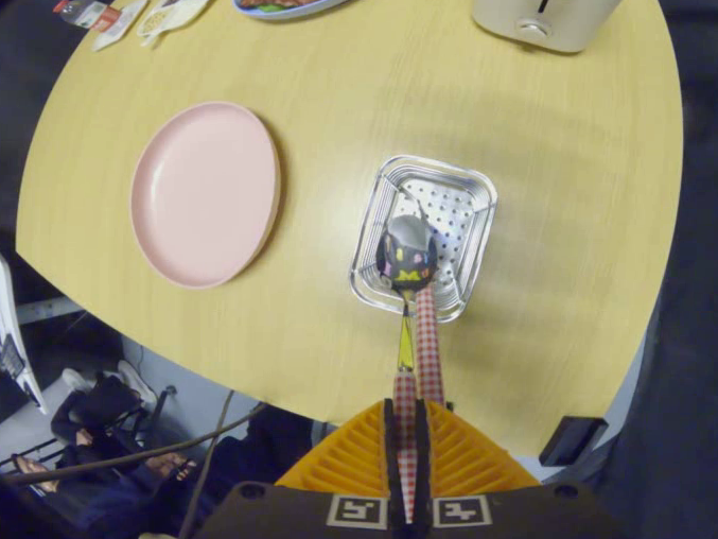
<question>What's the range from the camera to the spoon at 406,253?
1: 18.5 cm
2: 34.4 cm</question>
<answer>1</answer>
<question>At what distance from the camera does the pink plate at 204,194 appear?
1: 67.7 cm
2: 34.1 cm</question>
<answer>2</answer>
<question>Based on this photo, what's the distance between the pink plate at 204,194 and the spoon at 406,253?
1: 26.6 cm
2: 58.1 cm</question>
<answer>1</answer>
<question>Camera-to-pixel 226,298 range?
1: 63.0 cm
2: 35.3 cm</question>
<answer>2</answer>
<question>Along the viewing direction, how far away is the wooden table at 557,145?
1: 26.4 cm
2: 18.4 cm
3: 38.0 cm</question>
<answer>1</answer>
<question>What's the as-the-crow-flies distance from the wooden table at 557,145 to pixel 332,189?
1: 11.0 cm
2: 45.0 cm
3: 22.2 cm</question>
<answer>3</answer>
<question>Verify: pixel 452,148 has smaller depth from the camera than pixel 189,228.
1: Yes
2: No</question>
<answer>1</answer>
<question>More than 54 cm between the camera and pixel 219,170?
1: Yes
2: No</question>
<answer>2</answer>
